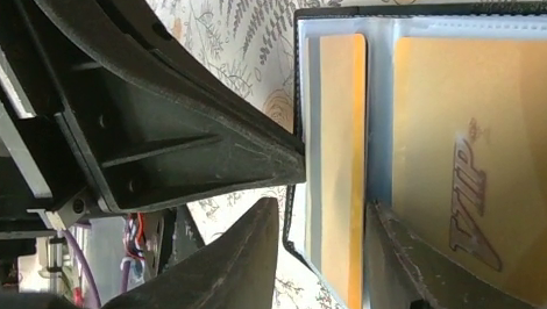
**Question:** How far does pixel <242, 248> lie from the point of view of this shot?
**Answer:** 4.0in

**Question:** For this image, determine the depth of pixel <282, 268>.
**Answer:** 9.3in

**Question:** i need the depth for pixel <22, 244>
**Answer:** 52.8in

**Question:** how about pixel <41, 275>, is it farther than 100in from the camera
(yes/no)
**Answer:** no

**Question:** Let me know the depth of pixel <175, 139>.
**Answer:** 8.0in

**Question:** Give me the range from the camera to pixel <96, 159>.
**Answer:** 7.9in

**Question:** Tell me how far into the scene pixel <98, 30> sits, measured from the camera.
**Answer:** 7.3in

